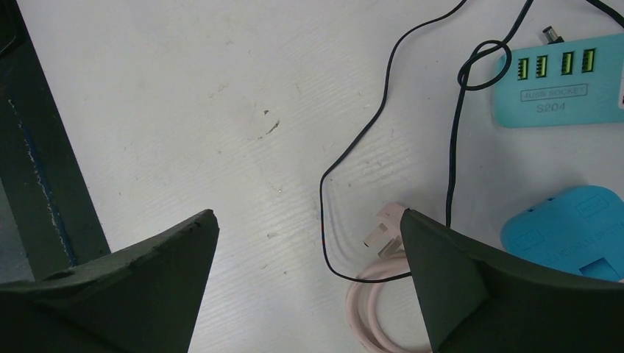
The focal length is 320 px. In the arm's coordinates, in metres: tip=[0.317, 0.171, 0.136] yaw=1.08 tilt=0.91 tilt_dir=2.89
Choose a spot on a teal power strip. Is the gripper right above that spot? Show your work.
Teal power strip: pixel (564, 87)
Spot straight below the gripper: (354, 199)
Gap right in the picture ≈ 0.134 m
Gap up in the picture ≈ 0.072 m
Picture right, in the arm's axes = (cos(yaw), sin(yaw)) = (cos(1.08), sin(1.08)) = (0.471, 0.882)
Picture up, in the arm's axes = (-sin(yaw), cos(yaw)) = (-0.882, 0.471)
Move = gap right * picture right + gap up * picture up = 0.134 * (0.471, 0.882) + 0.072 * (-0.882, 0.471) = (0.000, 0.152) m
New position = tip + move = (0.317, 0.171) + (0.000, 0.152) = (0.317, 0.323) m
Distance to move = sqrt(0.000^2 + 0.152^2) = 0.152 m
Lined up (within 0.02 m)? 0.152 >= 0.02, so no
